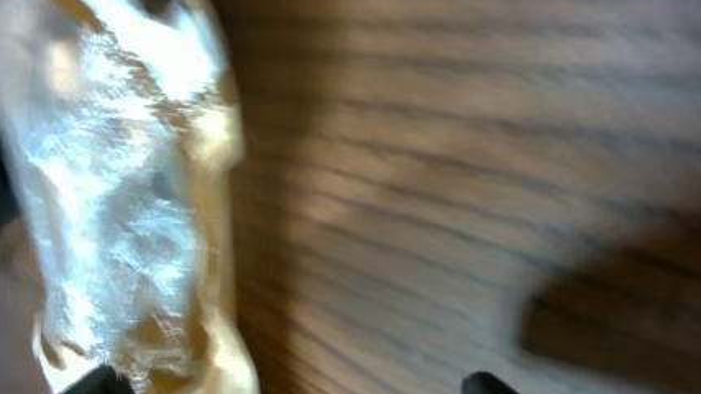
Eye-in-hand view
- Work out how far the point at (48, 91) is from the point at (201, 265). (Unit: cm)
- 5.0 cm
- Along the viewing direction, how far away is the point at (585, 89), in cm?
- 8.3 cm
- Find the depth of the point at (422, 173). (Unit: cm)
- 10.3 cm
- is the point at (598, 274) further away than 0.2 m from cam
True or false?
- false
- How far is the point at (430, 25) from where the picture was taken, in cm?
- 9.3 cm
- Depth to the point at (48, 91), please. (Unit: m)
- 0.109 m
